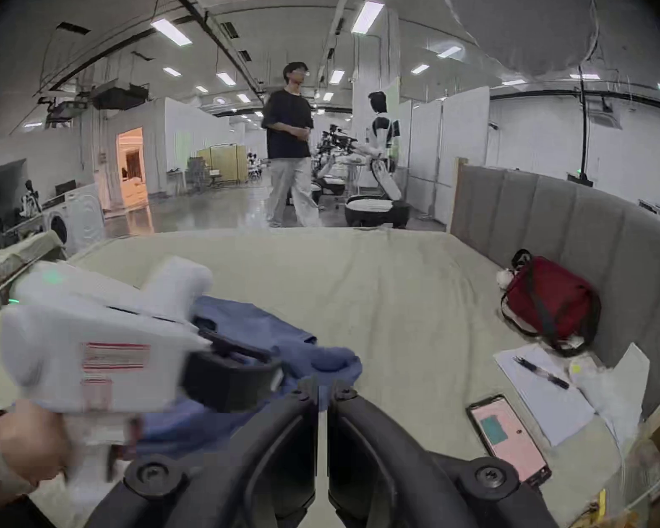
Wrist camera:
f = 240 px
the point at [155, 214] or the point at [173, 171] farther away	point at [173, 171]
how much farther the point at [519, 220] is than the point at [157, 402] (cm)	50.7
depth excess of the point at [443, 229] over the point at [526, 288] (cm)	241.8
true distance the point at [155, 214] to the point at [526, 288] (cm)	546.7
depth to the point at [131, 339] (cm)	9.8
